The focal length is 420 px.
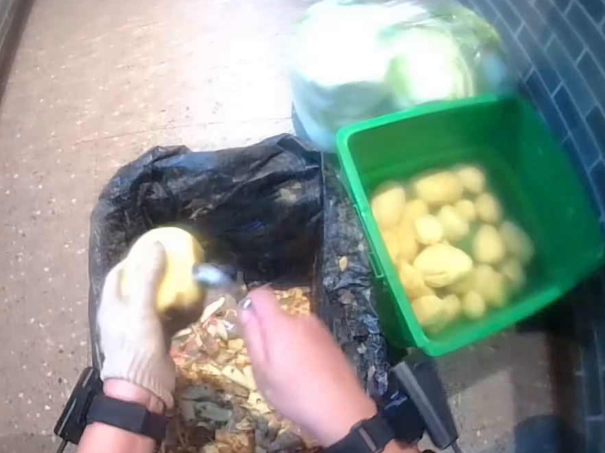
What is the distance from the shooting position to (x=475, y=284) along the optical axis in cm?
80.5

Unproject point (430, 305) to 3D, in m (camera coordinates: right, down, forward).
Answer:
(0.249, 0.140, 0.770)

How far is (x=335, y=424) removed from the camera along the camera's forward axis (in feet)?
0.859

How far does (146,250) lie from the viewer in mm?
319

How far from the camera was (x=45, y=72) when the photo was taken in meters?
1.078

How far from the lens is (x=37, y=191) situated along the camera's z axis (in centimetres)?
90.9

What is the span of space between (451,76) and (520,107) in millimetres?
174

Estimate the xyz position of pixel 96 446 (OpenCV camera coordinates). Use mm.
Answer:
(-145, 160, 251)

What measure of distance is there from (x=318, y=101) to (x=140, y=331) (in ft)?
2.217

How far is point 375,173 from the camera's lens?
874 mm

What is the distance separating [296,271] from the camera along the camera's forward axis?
33.23 inches

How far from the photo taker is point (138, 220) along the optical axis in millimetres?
598

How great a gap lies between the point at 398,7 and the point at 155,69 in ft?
2.283

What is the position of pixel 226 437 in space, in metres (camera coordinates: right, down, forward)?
(-0.104, 0.315, 0.568)

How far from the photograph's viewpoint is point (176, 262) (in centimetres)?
33.2
